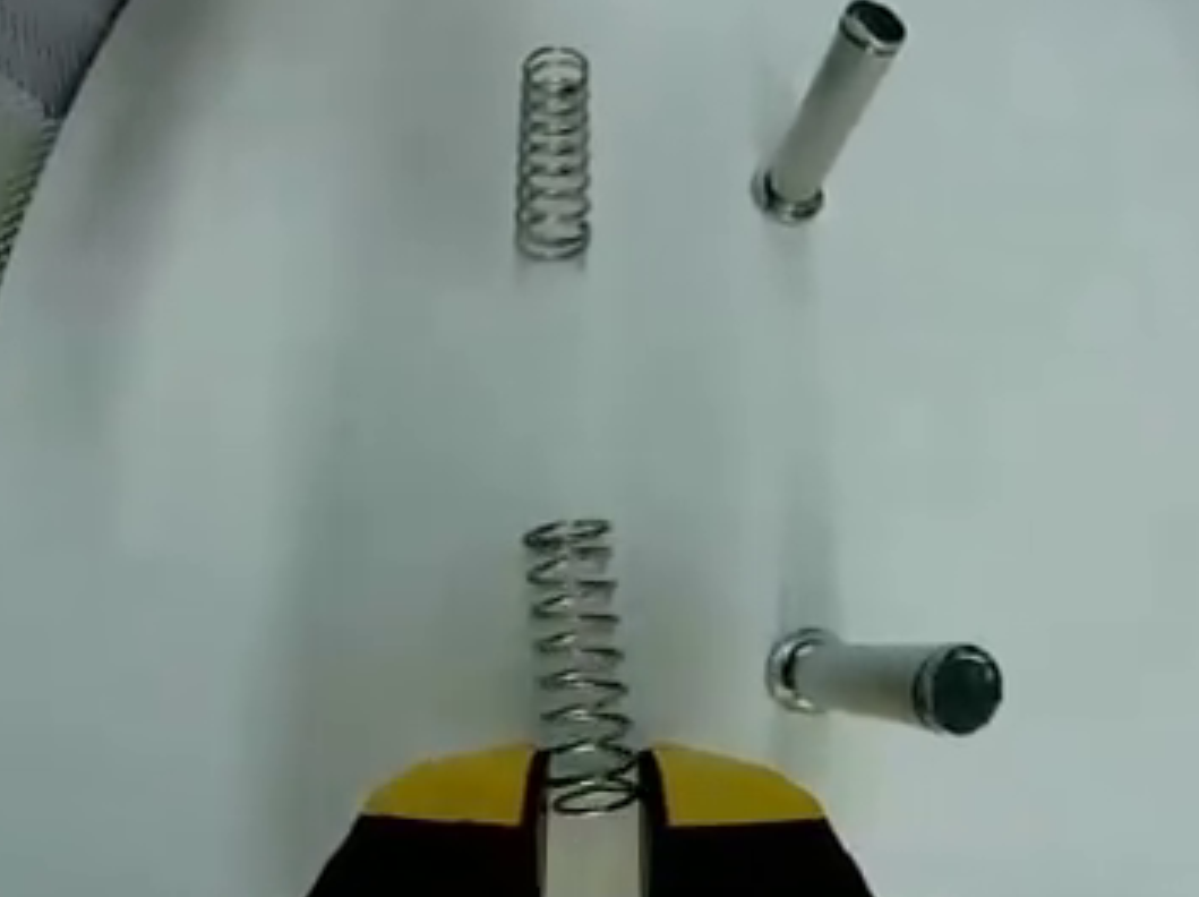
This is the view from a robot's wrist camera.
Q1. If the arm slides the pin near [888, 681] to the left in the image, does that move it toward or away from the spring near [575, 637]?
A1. Toward.

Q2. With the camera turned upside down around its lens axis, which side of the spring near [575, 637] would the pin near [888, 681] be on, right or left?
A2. Left.

